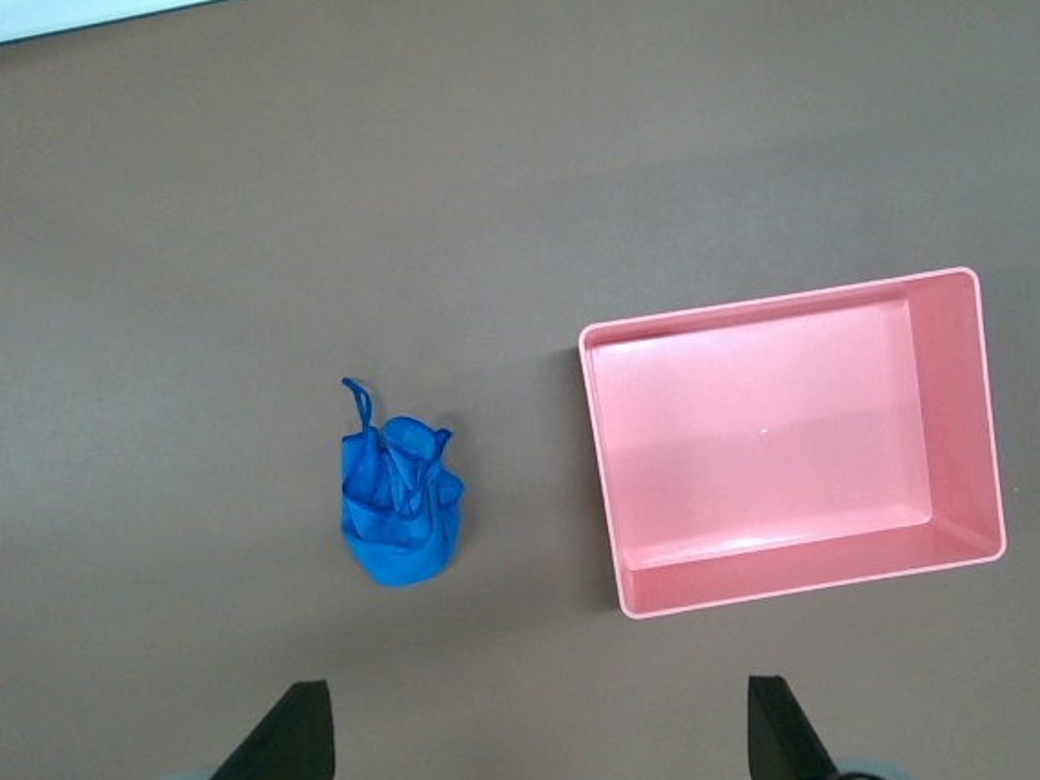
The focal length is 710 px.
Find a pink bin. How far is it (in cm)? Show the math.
Position in the image: (795, 441)
Endpoints: (601, 473), (989, 413)
Apparent size = √((989 - 601)² + (473 - 413)²) = 393 px
True size ≈ 33.0 cm
Depth = focal length × true size / apparent size = 710 × 33.0 / 393 = 59.6 cm
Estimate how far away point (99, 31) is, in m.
0.61
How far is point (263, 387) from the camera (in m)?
0.65
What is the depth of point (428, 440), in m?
0.62
